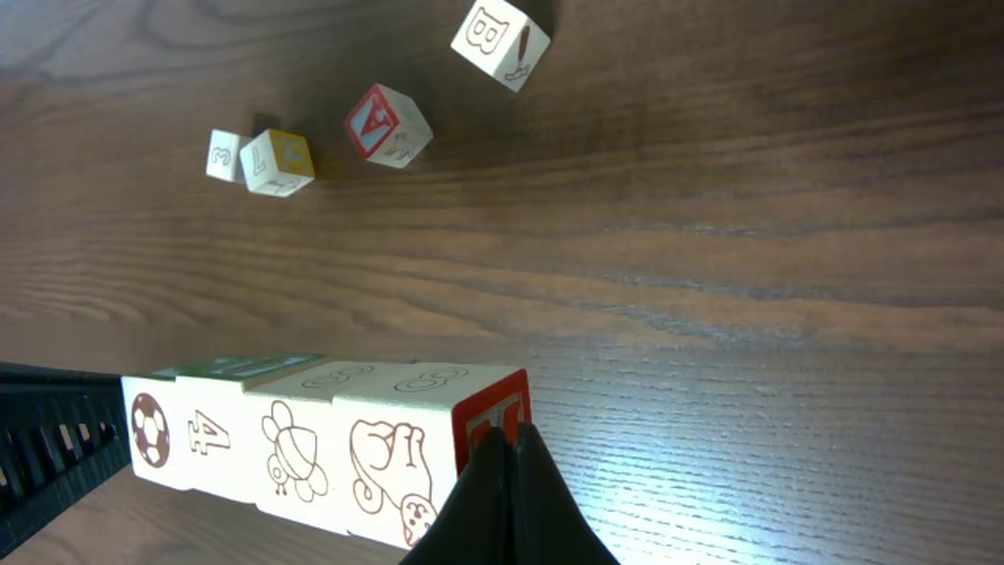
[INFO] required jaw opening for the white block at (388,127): 3.9 cm
